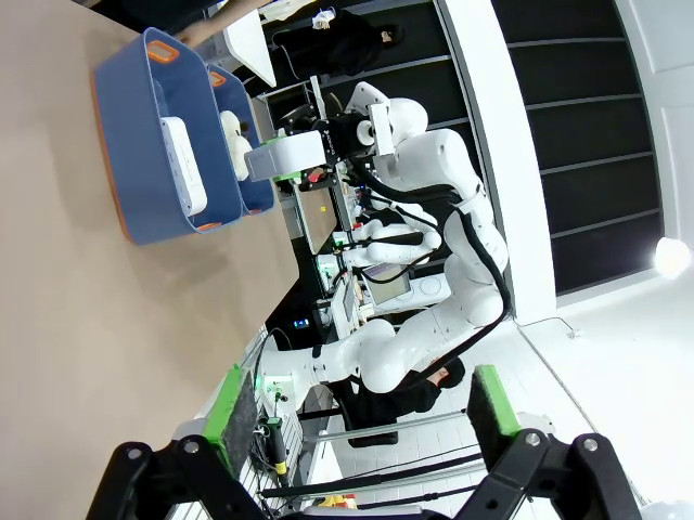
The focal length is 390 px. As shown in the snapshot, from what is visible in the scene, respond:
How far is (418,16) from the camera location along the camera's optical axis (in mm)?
3837

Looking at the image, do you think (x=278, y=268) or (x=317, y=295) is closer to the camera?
(x=278, y=268)

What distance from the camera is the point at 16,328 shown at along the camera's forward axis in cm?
24.4

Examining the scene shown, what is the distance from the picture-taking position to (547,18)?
11.025 ft

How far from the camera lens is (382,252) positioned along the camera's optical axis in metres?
2.26

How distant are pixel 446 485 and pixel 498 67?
3.97m

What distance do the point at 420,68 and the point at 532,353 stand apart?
3.34 meters

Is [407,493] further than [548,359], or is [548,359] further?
[548,359]

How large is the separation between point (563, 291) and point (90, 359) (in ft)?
15.96

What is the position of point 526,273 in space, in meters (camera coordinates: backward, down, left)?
(-4.233, 0.089, -2.080)

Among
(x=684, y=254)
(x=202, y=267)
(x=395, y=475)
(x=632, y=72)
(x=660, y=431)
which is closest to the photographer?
(x=202, y=267)

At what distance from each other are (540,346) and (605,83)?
3.08 m

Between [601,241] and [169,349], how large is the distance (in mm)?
4837

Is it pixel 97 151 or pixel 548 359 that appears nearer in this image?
pixel 97 151

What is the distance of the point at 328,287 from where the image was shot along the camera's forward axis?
2226 mm

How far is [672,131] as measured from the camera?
3.09 meters

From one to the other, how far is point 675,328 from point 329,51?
4.18 meters

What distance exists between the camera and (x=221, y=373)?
586mm

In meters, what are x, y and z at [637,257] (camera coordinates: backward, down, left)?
(-3.984, -0.107, -3.638)

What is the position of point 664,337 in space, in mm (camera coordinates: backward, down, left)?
(-2933, 709, -3139)

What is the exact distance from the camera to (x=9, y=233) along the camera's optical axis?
0.828ft

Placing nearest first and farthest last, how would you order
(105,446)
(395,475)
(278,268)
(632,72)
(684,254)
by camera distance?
(105,446) < (395,475) < (278,268) < (684,254) < (632,72)

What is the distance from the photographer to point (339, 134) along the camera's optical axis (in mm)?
595
